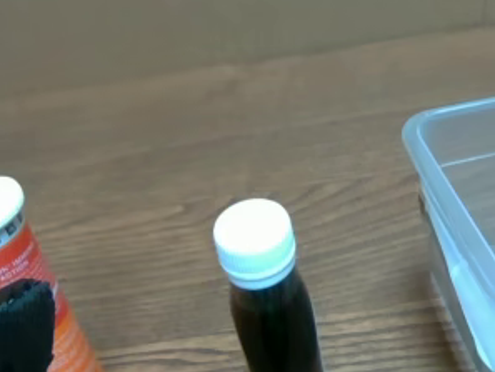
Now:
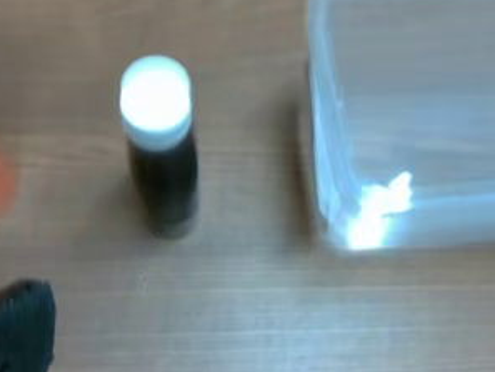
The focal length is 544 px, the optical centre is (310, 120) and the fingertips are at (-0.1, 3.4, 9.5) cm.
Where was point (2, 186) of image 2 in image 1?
out of view
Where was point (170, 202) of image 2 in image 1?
out of view
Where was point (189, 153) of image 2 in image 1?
[300, 298]
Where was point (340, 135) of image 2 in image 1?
[476, 236]
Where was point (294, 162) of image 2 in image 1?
[437, 332]
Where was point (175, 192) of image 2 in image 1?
[293, 355]
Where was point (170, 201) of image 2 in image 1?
[289, 370]
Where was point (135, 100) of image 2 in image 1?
[230, 231]
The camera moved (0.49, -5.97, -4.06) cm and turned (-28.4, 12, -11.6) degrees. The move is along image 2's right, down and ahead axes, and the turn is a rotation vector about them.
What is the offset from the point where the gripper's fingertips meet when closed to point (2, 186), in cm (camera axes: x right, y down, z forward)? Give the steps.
Match in image 1: out of view, so can't triangulate
Depth by eye ~ 28.7 cm
Right of the camera ~ -16.4 cm
Down from the camera ~ 3.5 cm
Offset = (right, down, depth) - fingertips = (-16.4, 3.5, 28.7) - (-0.1, 3.4, 9.5) = (-16.3, 0.1, 19.2) cm
Would the fingertips close on that exact spot? no
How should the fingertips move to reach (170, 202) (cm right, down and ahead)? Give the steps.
Match in image 1: out of view, so can't triangulate
Depth by eye ~ 27.0 cm
Right of the camera = (x - centre x) * depth / focal length = (170 - 310) * 27.0 / 544 = -6.9 cm
Down from the camera = (y - centre y) * depth / focal length = (202 - 120) * 27.0 / 544 = 4.1 cm
Offset = (right, down, depth) - fingertips = (-6.9, 4.1, 27.0) - (-0.1, 3.4, 9.5) = (-6.8, 0.7, 17.5) cm
Would the fingertips close on that exact spot? no
